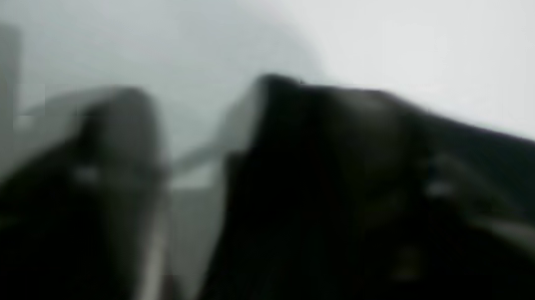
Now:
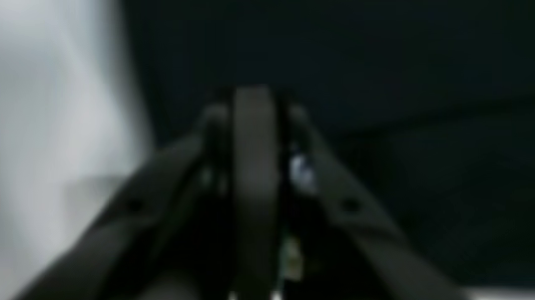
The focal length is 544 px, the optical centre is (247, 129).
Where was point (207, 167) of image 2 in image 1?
on the gripper
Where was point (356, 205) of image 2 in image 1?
on the gripper
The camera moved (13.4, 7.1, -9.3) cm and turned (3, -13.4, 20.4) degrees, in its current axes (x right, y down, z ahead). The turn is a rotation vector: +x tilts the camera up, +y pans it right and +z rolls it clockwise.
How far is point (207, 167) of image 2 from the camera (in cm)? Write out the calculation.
Same point in image 1: it moves with the camera, so can't triangulate
Depth ≈ 9.6 cm
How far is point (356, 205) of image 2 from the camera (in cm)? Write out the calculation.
Same point in image 1: it moves with the camera, so can't triangulate
Depth ≈ 8.5 cm
